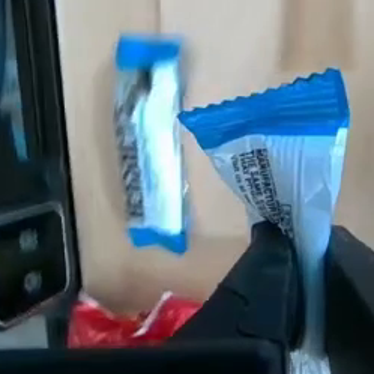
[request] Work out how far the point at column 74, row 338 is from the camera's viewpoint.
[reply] 240 millimetres
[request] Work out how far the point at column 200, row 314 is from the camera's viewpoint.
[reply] 68 millimetres
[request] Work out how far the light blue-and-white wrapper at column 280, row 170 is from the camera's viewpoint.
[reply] 94 millimetres
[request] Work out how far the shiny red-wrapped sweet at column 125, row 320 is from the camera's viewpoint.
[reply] 228 millimetres
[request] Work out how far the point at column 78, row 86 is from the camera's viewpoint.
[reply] 231 millimetres
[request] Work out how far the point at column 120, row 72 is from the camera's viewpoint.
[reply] 220 millimetres
